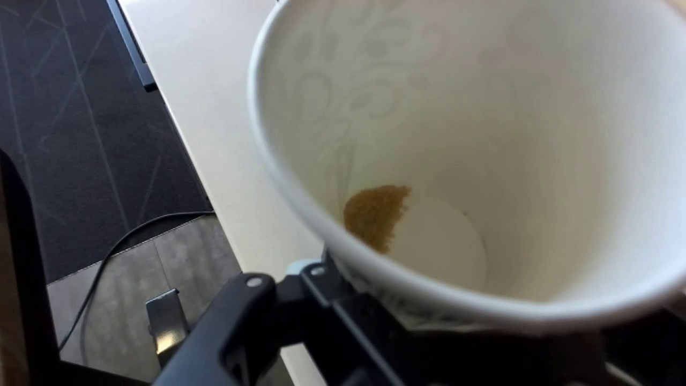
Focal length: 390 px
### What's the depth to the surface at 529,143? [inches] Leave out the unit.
6.4

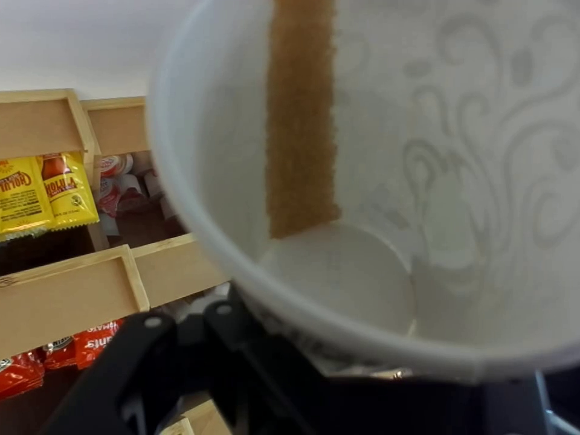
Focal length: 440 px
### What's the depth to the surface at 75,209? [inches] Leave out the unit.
12.9

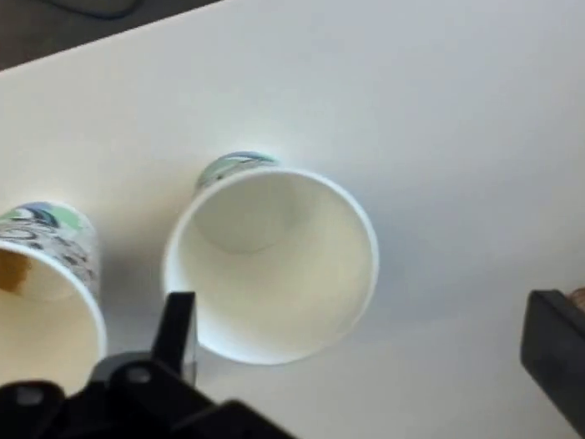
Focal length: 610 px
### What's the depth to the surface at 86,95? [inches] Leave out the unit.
13.0

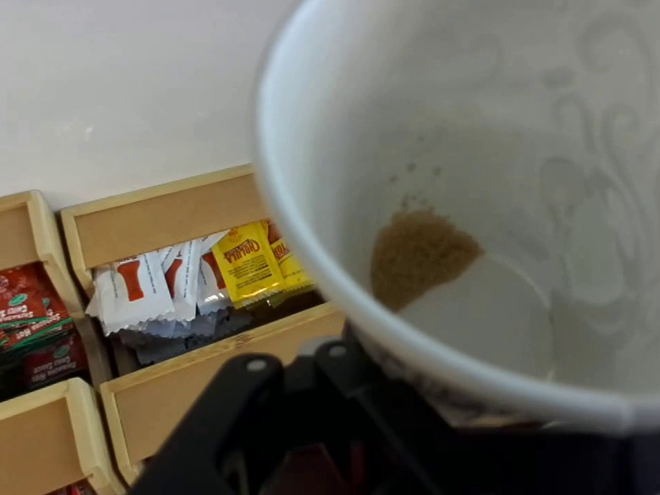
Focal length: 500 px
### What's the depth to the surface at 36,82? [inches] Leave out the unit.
11.3

